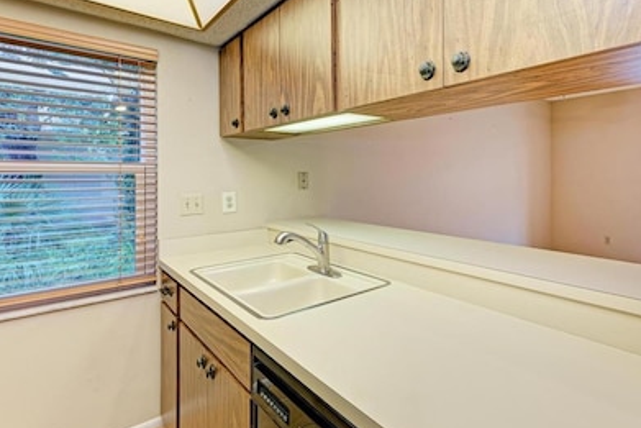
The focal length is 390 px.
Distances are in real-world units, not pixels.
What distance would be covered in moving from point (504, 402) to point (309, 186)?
6.20 ft

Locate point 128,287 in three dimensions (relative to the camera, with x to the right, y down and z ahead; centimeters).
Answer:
(-89, 33, 209)

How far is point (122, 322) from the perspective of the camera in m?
2.09

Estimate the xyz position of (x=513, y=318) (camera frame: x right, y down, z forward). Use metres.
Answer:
(0.57, 0.30, 1.09)

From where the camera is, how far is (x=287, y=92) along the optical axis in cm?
149

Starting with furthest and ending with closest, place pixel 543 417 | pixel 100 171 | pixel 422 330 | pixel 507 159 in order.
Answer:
1. pixel 507 159
2. pixel 100 171
3. pixel 422 330
4. pixel 543 417

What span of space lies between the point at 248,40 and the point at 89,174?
941 millimetres

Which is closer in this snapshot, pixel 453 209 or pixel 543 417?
pixel 543 417

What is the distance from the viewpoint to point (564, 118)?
4.69m

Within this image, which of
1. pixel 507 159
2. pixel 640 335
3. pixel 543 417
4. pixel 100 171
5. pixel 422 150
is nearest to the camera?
pixel 543 417

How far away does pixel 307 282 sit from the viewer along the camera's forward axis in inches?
66.5

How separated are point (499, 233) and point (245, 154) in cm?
284

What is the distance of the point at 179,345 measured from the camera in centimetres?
187

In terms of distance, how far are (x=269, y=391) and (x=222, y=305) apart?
360mm

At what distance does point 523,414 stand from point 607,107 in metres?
5.11

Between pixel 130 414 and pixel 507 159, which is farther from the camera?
pixel 507 159

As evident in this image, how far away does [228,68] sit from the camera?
2.04 m

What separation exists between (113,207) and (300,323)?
4.22 feet

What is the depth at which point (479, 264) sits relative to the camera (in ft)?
3.94

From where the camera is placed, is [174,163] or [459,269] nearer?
[459,269]

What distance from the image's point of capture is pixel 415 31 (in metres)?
0.93

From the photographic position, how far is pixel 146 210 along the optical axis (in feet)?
6.82

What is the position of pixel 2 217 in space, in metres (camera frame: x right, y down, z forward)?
(-1.23, -0.01, 1.78)
